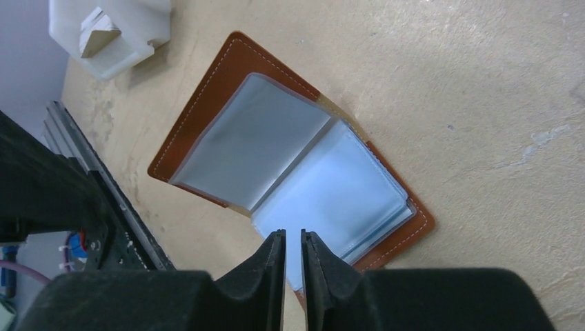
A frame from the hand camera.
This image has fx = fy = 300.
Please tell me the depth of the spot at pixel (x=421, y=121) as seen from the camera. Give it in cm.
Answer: The depth is 15.7 centimeters.
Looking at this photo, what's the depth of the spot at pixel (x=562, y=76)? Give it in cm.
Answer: The camera is 12.3 centimeters from the spot at pixel (x=562, y=76).
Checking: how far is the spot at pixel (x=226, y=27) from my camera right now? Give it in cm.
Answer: 25.9 centimeters from the camera.
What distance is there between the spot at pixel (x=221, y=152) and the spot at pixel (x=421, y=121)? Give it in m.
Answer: About 0.115 meters, straight-line.
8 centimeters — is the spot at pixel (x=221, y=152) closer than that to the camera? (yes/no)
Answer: No.
